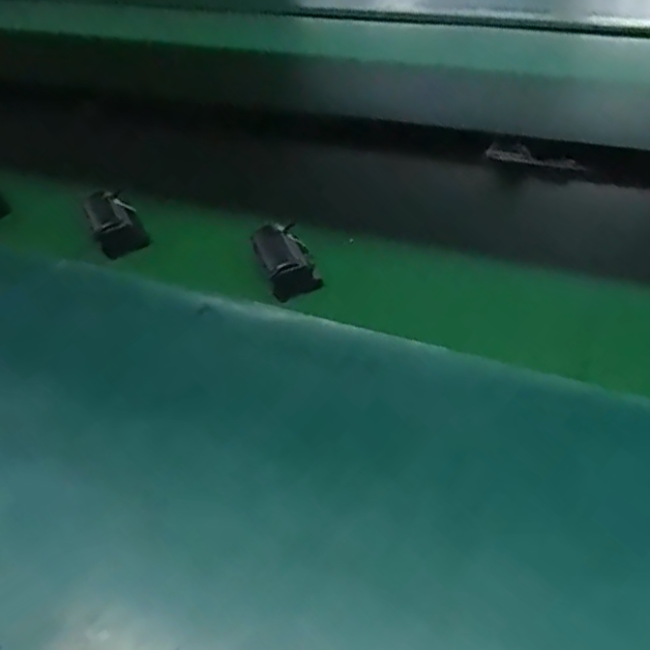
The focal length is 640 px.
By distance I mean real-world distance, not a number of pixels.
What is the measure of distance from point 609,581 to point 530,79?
2.861ft

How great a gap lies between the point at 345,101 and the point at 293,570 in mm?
837

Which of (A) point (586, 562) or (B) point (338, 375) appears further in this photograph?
(B) point (338, 375)

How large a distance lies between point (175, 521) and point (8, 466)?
0.171 m

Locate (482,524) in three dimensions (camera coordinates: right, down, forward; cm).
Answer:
(10.3, 13.1, 42.3)

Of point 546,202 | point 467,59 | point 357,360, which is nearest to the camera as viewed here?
point 357,360

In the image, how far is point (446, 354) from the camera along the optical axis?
1.678ft

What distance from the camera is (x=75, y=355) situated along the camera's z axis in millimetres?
613

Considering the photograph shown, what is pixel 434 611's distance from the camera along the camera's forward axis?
39.3 cm

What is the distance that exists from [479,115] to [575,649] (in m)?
0.893

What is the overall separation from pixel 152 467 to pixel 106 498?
0.130ft

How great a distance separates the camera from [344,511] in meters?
0.439

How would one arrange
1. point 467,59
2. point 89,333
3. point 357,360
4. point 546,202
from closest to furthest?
point 357,360
point 89,333
point 546,202
point 467,59

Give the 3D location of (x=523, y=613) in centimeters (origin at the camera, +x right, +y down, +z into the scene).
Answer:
(12.1, 17.6, 39.4)

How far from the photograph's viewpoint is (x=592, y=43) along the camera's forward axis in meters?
1.021

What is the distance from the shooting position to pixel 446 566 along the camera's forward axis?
0.409 meters

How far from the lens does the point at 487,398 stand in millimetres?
483

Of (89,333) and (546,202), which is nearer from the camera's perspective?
(89,333)

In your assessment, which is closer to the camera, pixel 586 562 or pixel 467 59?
pixel 586 562

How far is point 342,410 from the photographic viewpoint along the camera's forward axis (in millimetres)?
496

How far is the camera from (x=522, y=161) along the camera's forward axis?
719 millimetres

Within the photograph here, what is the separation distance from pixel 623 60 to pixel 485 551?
90.7 cm

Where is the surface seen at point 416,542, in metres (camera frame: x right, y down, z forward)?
(0.059, 0.141, 0.419)
